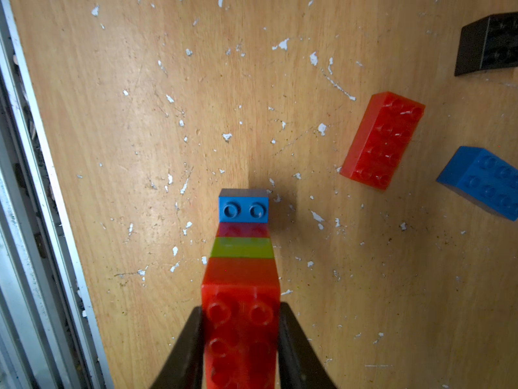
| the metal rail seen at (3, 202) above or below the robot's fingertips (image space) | above |
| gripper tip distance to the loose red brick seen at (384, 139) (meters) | 0.16 |
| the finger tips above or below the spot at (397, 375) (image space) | above |
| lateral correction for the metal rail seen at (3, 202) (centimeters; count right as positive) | -21 |
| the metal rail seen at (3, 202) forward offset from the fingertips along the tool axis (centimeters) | 11 |
